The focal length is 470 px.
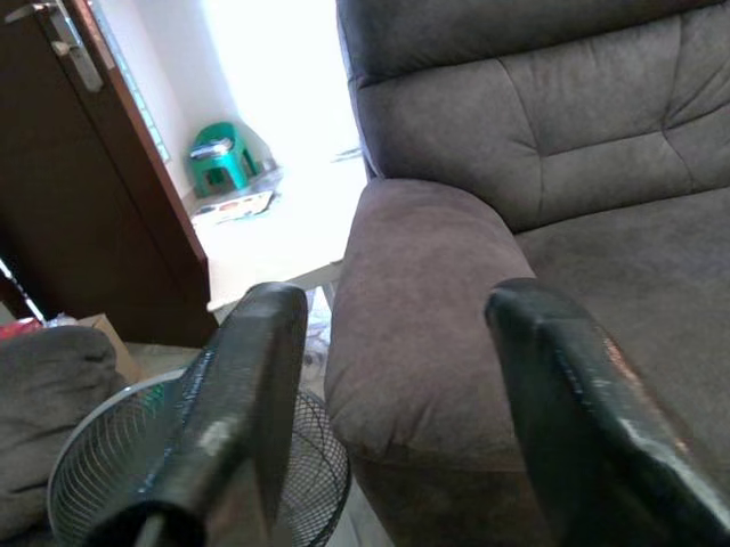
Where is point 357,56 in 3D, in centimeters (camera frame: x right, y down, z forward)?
(-2.2, -40.2, 87.6)

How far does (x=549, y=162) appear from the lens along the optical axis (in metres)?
0.850

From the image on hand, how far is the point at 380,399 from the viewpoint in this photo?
1.339 feet

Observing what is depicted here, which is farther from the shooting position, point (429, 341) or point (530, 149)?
point (530, 149)

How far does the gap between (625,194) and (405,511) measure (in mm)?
689

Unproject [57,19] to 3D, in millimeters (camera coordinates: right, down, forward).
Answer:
(-709, -561, 1046)

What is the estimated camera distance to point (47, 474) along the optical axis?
52.1 centimetres

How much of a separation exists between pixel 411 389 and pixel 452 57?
67.3cm

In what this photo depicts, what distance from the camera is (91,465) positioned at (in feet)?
1.636

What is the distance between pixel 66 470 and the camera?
0.492 m

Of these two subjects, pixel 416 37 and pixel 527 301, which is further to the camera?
pixel 416 37

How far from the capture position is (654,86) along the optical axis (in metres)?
0.834

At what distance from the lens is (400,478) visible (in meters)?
0.469

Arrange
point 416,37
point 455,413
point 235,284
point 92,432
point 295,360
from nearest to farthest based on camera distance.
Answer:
point 295,360
point 455,413
point 92,432
point 416,37
point 235,284

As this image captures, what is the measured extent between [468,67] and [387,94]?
15.6 cm

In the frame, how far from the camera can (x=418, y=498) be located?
495 millimetres

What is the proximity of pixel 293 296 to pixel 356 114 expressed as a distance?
2.900 ft

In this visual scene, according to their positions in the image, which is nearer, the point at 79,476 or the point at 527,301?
the point at 527,301

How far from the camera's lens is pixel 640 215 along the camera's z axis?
81.2 centimetres

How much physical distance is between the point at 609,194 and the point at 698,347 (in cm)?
41.1

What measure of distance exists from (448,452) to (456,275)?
0.676ft

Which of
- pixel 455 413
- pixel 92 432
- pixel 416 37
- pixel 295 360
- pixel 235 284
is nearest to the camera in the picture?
pixel 295 360

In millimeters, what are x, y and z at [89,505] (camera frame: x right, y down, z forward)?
(-304, 260, 495)
